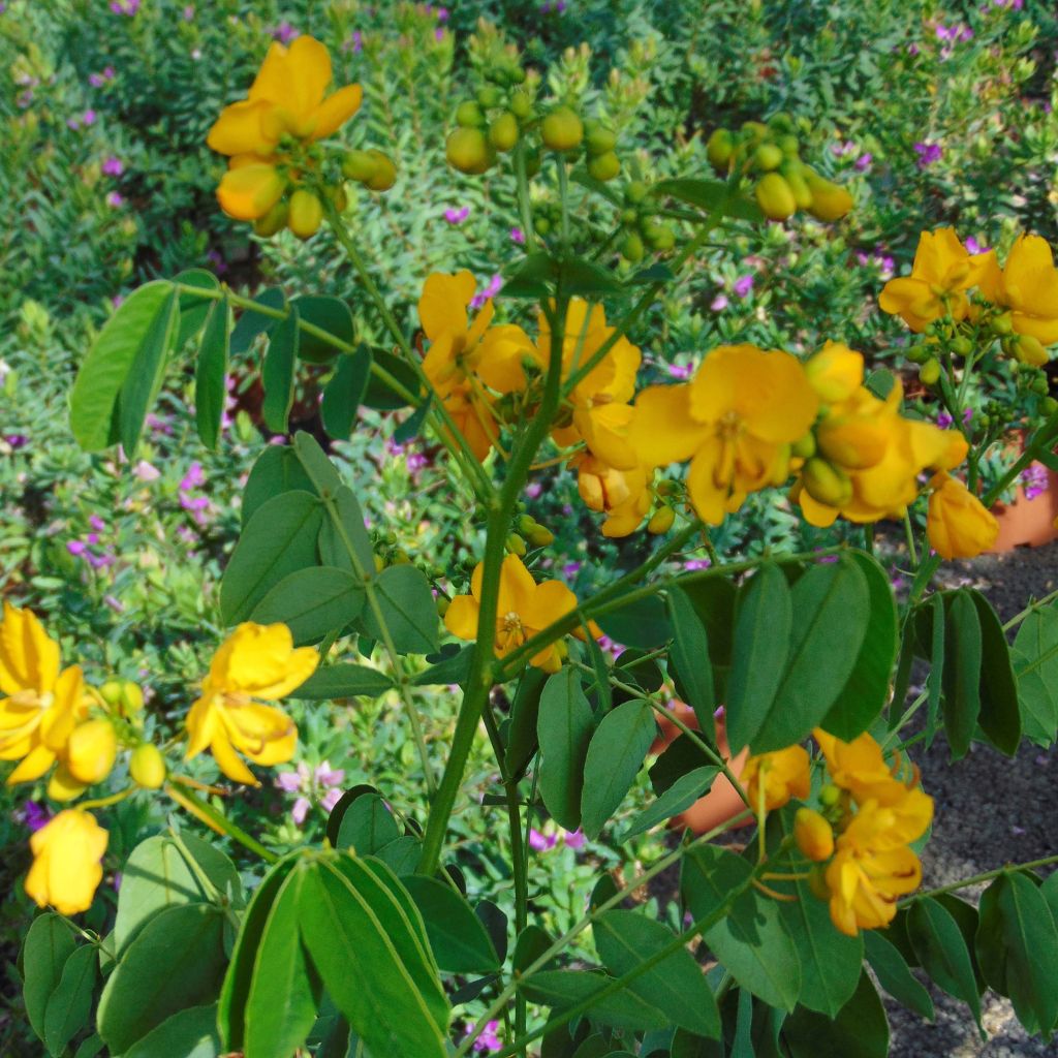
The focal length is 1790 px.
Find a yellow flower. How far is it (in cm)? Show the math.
Position in the image: (728, 426)
Edges: (652, 466), (806, 377)
Span in the image = √((806 - 652)² + (466 - 377)²) = 178 px
Physical span ≈ 3.9 cm
Depth = focal length × physical span / span in the image = 1790 × 3.9 / 178 = 39.2 cm
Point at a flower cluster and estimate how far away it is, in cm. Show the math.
Position in the image: (848, 825)
Edges: (800, 746), (895, 913)
Span in the image = √((895 - 800)² + (913 - 746)²) = 192 px
Physical span ≈ 4.6 cm
Depth = focal length × physical span / span in the image = 1790 × 4.6 / 192 = 42.9 cm
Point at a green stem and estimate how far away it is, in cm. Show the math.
Position in the image: (490, 602)
Edges: (427, 873), (562, 298)
Span in the image = √((562 - 427)² + (873 - 298)²) = 591 px
Physical span ≈ 14.7 cm
Depth = focal length × physical span / span in the image = 1790 × 14.7 / 591 = 44.5 cm
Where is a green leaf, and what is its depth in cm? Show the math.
Position in the image: (817, 651)
Edges: (779, 748), (850, 560)
Span in the image = √((850 - 779)² + (748 - 560)²) = 201 px
Physical span ≈ 4.5 cm
Depth = focal length × physical span / span in the image = 1790 × 4.5 / 201 = 40.1 cm
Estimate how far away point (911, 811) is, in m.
0.423
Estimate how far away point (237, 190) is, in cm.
41.4
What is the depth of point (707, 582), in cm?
43.5
